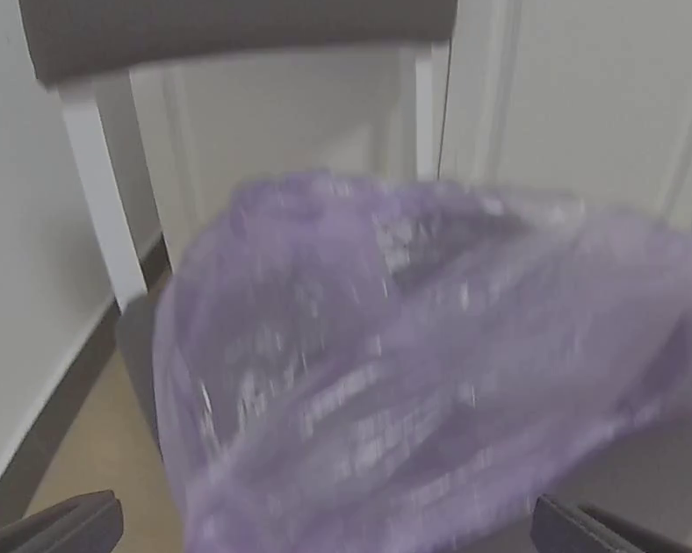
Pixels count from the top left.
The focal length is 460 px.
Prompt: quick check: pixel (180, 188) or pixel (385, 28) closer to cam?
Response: pixel (385, 28)

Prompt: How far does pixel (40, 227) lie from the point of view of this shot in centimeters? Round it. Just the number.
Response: 66

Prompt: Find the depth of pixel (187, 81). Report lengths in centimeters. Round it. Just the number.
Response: 52

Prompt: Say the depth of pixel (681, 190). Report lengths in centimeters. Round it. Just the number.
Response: 55

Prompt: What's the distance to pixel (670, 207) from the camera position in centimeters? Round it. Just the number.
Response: 57

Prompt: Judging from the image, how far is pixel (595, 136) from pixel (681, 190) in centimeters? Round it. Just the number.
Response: 17

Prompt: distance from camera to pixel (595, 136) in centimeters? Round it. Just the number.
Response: 53

